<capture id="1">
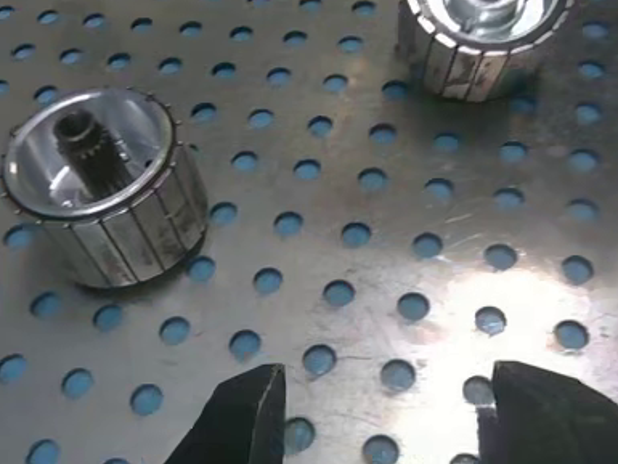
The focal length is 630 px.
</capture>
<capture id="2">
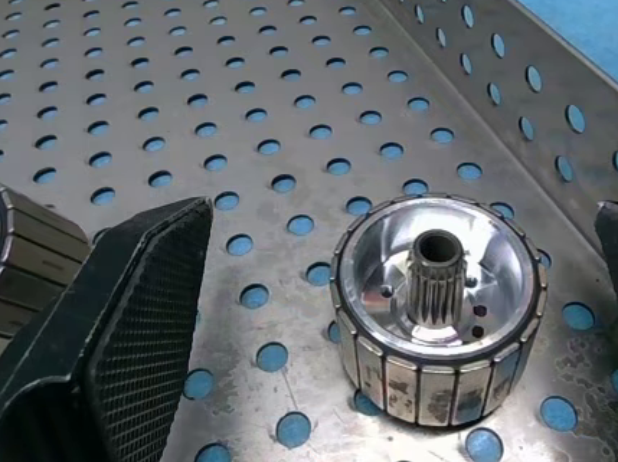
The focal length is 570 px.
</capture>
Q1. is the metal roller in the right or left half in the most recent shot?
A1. right

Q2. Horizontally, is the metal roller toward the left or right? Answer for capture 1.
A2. left

